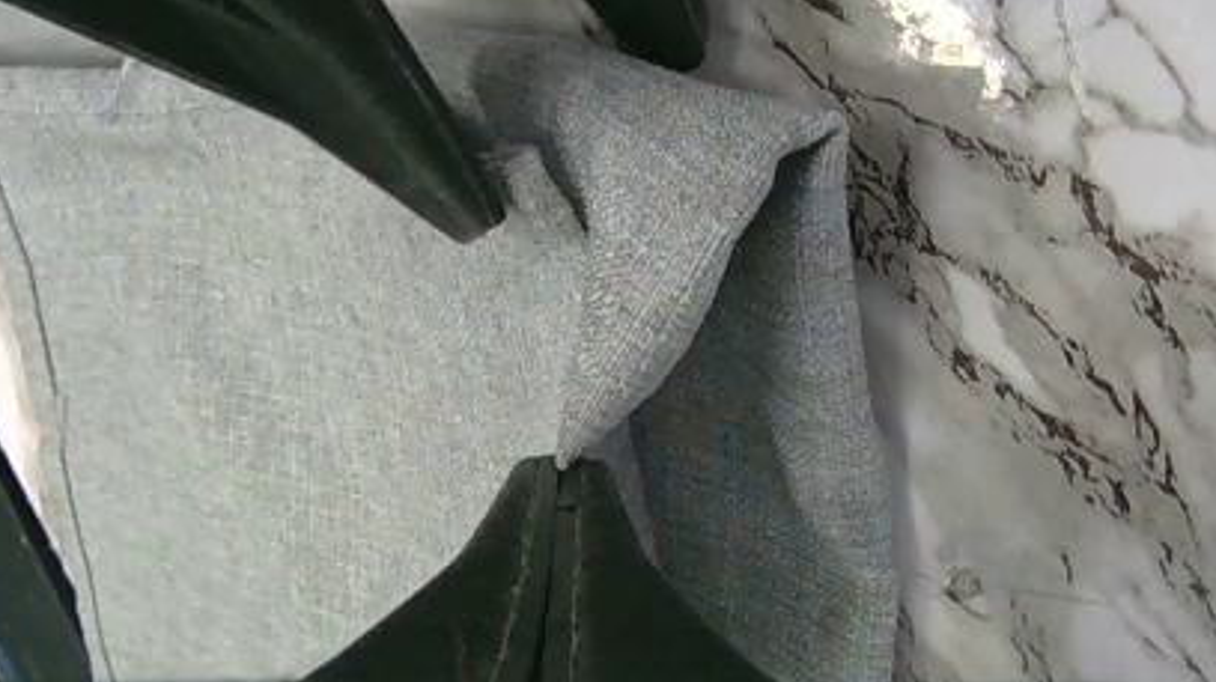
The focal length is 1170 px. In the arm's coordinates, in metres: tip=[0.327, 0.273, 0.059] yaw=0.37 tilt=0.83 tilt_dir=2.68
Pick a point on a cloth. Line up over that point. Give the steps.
Cloth: at (296, 388)
Spot straight below the gripper: (710, 409)
Offset right in the image ≈ -0.105 m
Offset up in the image ≈ -0.019 m
Image right, in the arm's axes = (cos(yaw), sin(yaw)) = (cos(0.37), sin(0.37)) = (0.932, 0.362)
Image up, in the arm's axes = (-sin(yaw), cos(yaw)) = (-0.362, 0.932)
Move = offset right × image right + offset up × image up = -0.105 × (0.932, 0.362) + (-0.019) × (-0.362, 0.932) = (-0.091, -0.056) m
New position = tip + move = (0.327, 0.273) + (-0.091, -0.056) = (0.236, 0.217) m
Length of the move = √((-0.091)² + (-0.056)²) = 0.107 m
Lined up before moving (within 0.02 m)? 0.107 ≥ 0.02, so no
